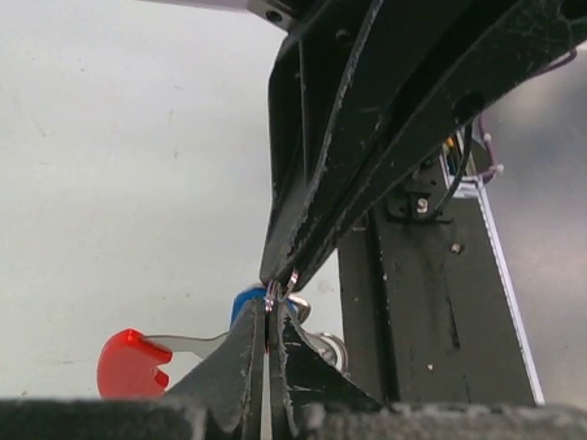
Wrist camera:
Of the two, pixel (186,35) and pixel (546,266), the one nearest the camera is pixel (546,266).
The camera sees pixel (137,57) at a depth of 24.2 inches.
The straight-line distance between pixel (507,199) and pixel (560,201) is 2.5 inches.
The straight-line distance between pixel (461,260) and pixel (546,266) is 3.6 inches.
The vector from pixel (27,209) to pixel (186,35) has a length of 12.5 inches.
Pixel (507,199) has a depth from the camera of 22.3 inches.
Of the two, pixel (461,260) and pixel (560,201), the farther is pixel (560,201).
